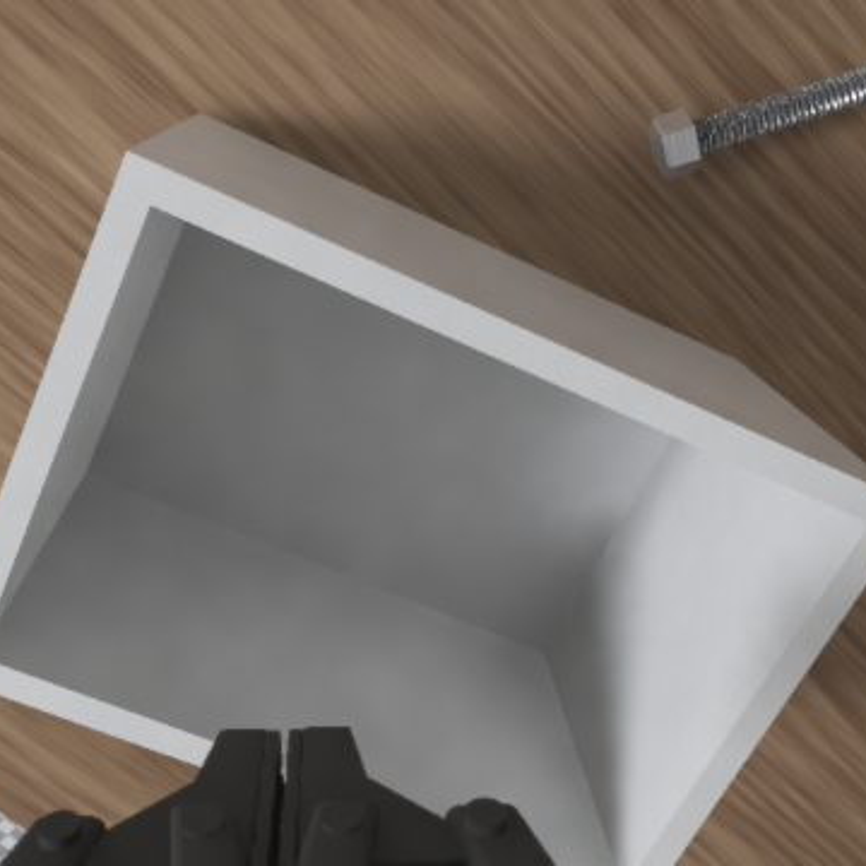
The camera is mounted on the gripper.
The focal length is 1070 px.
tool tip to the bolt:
7 inches
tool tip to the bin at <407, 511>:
6 inches
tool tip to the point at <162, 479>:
6 inches
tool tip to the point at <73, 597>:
4 inches
